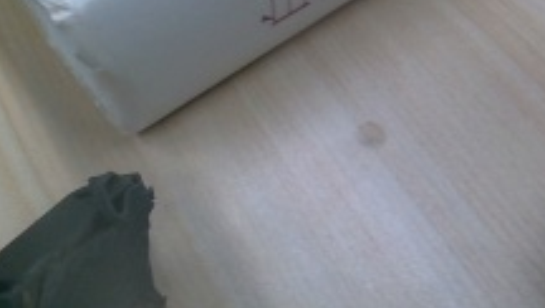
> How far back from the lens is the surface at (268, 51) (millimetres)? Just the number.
129
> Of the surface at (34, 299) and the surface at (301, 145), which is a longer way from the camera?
surface at (301, 145)
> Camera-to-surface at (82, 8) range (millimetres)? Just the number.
88
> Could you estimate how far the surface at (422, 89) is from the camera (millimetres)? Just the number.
120
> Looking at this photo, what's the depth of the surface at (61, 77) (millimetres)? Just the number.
130
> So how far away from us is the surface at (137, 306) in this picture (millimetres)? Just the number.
96
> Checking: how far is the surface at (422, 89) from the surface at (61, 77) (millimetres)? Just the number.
82
